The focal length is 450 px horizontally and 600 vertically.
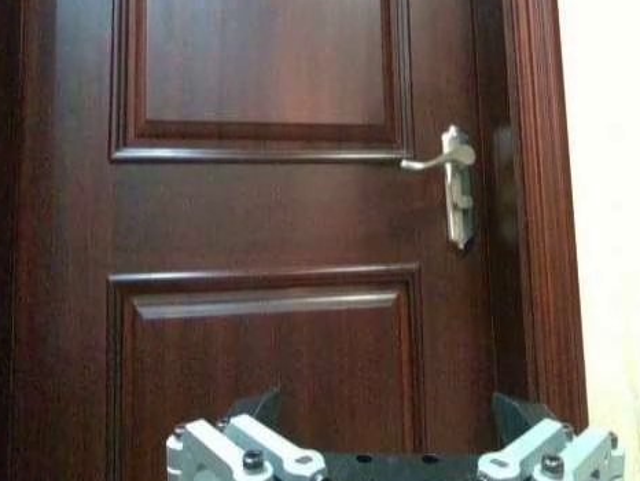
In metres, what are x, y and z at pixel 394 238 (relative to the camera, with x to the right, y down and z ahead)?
(0.117, -0.002, 0.678)

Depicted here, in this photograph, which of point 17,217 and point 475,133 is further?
point 475,133

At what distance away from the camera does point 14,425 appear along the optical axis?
603 mm

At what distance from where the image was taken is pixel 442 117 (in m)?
0.706

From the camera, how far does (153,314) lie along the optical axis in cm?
63.7

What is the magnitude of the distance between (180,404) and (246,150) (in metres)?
0.285

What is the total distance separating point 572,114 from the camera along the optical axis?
62.1 cm

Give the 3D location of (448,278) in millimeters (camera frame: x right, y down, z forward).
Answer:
(202, 44, 676)

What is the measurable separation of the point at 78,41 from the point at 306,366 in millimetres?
475

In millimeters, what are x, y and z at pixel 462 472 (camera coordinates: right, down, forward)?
(42, 51, 126)

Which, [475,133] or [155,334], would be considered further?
[475,133]

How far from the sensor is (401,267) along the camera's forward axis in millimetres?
674

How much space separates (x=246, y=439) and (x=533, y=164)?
56.4cm

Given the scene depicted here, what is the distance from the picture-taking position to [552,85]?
23.69 inches

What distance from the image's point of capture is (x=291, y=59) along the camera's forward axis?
2.286ft

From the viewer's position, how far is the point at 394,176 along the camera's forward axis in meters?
0.689

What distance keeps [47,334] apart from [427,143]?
0.576 metres

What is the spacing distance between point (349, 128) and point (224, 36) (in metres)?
0.214

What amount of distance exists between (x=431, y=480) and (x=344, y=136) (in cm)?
59.1

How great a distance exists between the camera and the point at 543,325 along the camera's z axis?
1.851 feet
